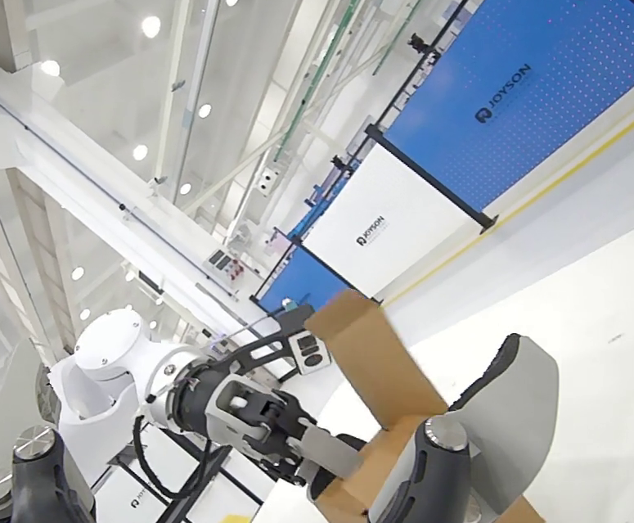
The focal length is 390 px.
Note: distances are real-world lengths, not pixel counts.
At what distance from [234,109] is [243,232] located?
1695 mm

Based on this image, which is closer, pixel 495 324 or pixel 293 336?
pixel 293 336

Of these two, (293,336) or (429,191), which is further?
(429,191)

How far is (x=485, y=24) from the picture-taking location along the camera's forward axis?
254.3 centimetres

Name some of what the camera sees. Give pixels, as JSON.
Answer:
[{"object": "carton", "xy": [370, 358]}]

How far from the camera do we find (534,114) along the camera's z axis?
105.37 inches

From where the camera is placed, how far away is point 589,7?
2330 millimetres

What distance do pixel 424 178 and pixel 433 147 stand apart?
22.8cm

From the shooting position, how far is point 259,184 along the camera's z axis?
553.6 centimetres

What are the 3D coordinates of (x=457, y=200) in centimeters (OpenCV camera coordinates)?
(99.7, -42.3, 309.7)

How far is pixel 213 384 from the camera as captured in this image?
305 millimetres

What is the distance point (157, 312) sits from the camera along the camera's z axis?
510.6cm

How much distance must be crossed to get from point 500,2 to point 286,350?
282.0 centimetres

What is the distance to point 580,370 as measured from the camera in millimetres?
330

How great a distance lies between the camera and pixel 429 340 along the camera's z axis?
626 millimetres

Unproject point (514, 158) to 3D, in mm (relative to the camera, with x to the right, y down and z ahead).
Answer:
(1275, -661, 2831)

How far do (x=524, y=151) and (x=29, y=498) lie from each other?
3148 millimetres

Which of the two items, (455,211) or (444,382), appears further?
(455,211)
